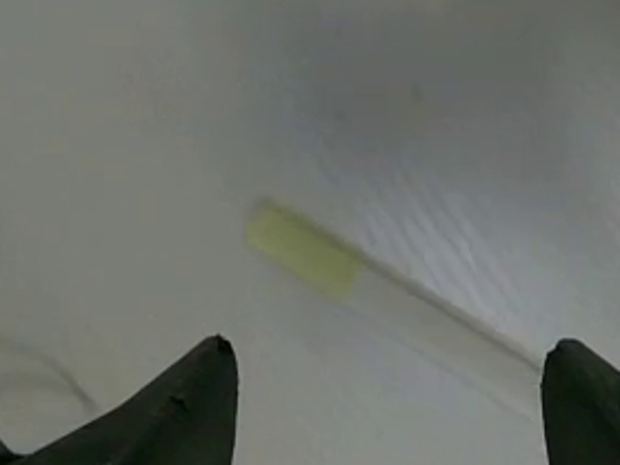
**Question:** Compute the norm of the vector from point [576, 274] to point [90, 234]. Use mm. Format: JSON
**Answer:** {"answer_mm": 135}

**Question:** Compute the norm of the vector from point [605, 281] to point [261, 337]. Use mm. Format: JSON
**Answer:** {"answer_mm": 97}

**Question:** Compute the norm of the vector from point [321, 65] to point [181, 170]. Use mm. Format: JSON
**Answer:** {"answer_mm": 50}

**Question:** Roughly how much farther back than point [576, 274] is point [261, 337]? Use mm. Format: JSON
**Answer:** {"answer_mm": 37}

